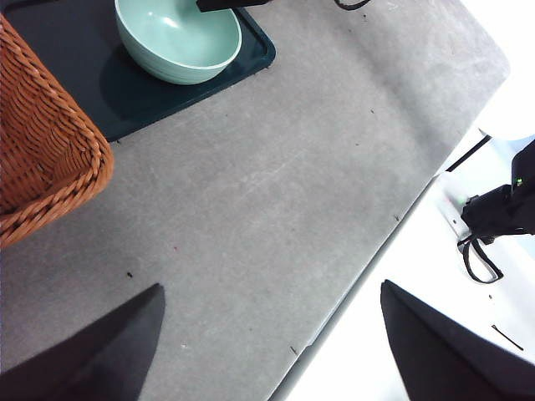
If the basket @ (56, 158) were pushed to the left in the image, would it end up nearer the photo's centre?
No
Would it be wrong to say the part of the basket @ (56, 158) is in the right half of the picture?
Yes
